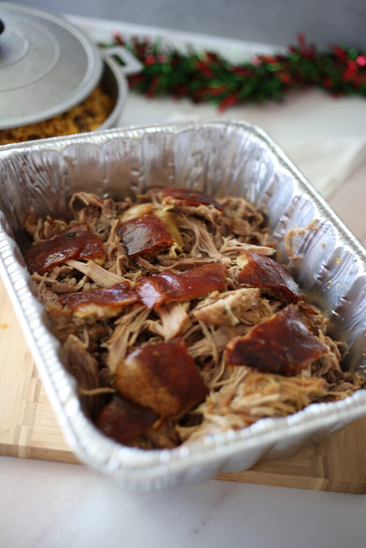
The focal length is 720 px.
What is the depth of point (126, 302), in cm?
64.6
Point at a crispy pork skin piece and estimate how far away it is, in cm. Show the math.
Location: (276, 345)
Edge pixels: (224, 354), (318, 339)
Apparent size = sqrt((318 - 224)^2 + (354 - 339)^2) = 95 px
Physical size: about 8.0 cm
Depth = focal length * physical size / apparent size = 720 * 8.0 / 95 = 60.6 cm
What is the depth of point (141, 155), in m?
0.817
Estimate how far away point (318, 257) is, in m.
0.747
